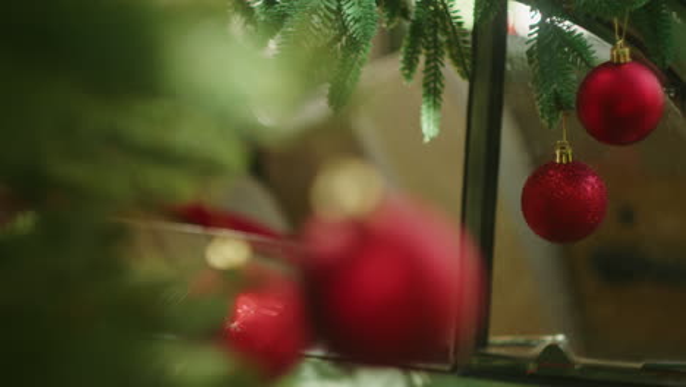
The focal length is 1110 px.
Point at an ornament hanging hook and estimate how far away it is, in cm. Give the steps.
Location: (563, 142)
Edges: (563, 163), (565, 112)
Size in pixels = √((565 - 563)² + (163 - 112)²) = 51 px
Real size ≈ 3.5 cm
Depth = focal length × real size / size in pixels = 1110 × 3.5 / 51 = 76.2 cm
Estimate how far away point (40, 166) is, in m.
0.40
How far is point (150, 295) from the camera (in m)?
0.41
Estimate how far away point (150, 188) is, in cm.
41.4
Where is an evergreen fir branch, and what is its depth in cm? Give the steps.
Location: (433, 76)
Edges: (428, 139), (434, 8)
Size in pixels = √((434 - 428)² + (139 - 8)²) = 131 px
Real size ≈ 9.3 cm
Depth = focal length × real size / size in pixels = 1110 × 9.3 / 131 = 78.8 cm
